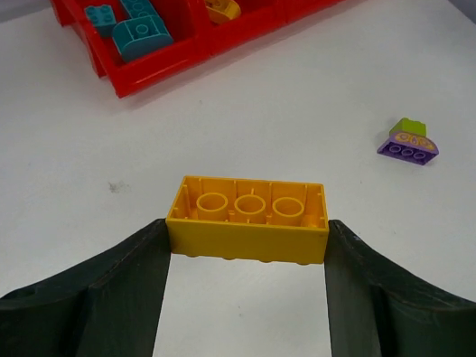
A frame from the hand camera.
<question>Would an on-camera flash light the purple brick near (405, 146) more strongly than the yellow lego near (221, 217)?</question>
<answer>no</answer>
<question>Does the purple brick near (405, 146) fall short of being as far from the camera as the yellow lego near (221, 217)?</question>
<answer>no</answer>
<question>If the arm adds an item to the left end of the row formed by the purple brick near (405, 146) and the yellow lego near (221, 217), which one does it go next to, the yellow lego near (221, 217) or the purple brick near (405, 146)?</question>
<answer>the yellow lego</answer>
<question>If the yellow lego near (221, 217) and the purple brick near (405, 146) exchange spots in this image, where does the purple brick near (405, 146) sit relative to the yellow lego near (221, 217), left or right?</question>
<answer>left</answer>
